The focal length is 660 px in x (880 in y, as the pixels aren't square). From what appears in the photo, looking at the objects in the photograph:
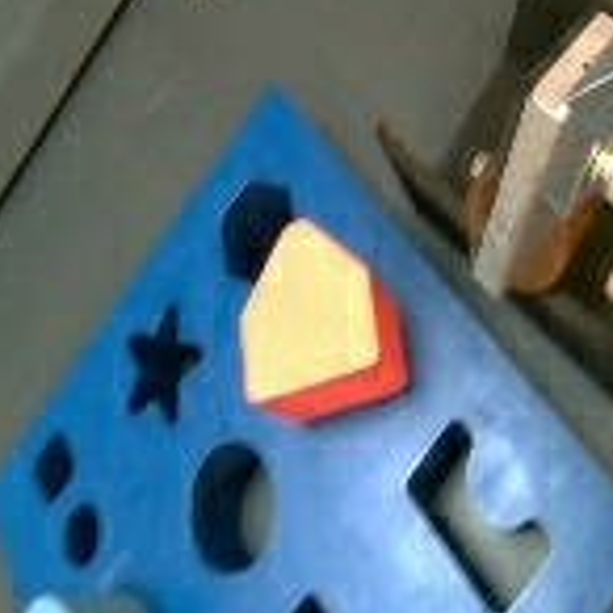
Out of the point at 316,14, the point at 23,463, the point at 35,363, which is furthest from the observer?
the point at 35,363

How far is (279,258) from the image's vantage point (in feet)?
0.844

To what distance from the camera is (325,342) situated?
0.243 meters

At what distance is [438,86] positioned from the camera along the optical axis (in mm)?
355

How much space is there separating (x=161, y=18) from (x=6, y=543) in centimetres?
26.8

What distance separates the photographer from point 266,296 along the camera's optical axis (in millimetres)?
256

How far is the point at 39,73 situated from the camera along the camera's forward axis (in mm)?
453

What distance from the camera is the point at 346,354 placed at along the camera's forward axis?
0.784 feet

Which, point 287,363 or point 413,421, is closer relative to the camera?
point 287,363

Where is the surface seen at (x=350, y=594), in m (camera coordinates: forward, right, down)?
(0.274, 0.018, 0.086)

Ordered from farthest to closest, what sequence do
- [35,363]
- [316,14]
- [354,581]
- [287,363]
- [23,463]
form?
[35,363] → [316,14] → [23,463] → [354,581] → [287,363]

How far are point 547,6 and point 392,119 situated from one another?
0.092m

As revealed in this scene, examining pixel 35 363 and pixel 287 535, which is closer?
pixel 287 535

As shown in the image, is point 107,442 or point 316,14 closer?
point 107,442

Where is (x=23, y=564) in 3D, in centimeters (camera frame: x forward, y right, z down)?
(34.0, -14.3, 9.7)

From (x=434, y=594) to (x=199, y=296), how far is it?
150 mm

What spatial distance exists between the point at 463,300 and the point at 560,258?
0.095 meters

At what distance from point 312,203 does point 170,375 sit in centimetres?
9.8

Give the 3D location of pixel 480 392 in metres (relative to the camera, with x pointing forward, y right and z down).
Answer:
(0.268, 0.070, 0.025)

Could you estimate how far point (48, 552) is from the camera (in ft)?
1.100

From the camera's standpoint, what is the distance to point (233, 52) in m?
0.417

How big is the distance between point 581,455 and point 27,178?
389 mm

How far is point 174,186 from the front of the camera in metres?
0.413
